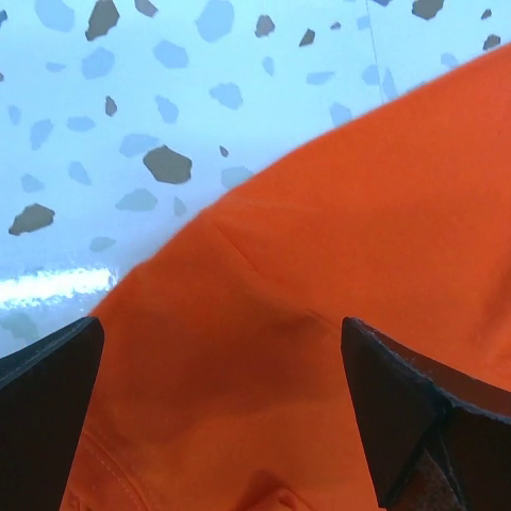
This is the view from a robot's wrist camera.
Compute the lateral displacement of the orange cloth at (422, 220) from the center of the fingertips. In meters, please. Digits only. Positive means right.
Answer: 0.092
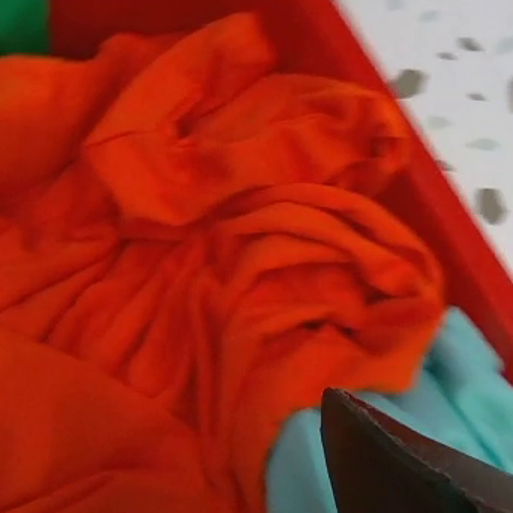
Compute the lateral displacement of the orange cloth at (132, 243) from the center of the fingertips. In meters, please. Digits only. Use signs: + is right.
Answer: -0.011
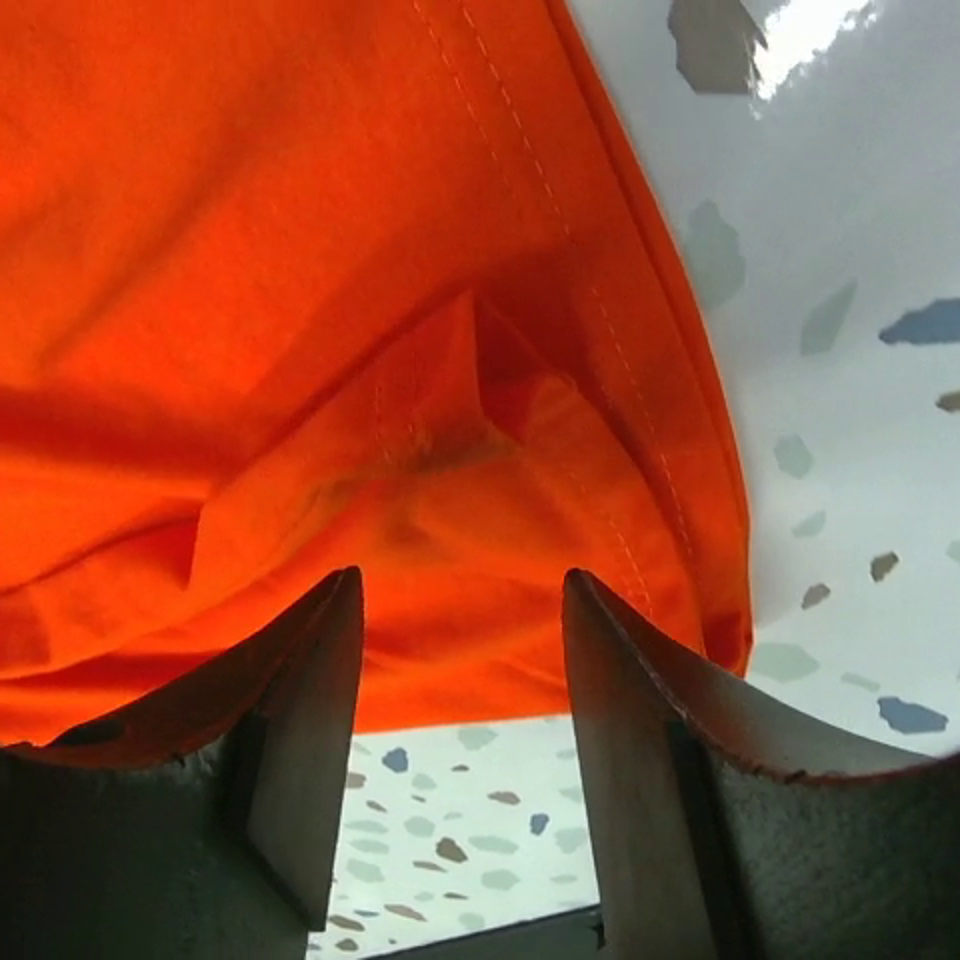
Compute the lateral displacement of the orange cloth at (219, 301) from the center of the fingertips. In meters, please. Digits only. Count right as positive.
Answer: -0.047
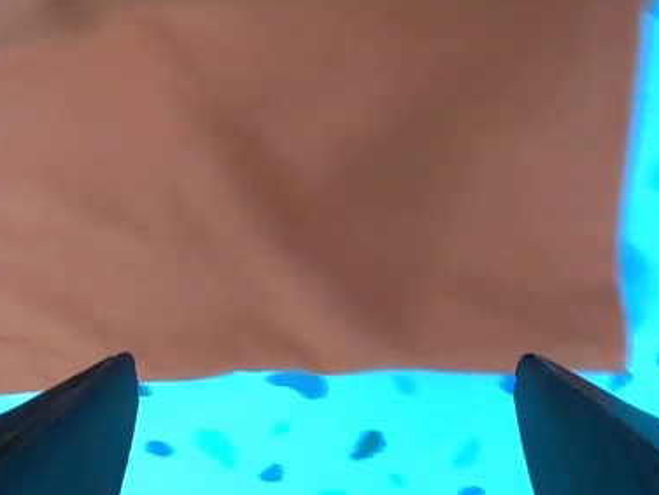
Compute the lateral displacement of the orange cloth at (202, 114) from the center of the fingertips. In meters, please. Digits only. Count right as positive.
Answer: -0.035
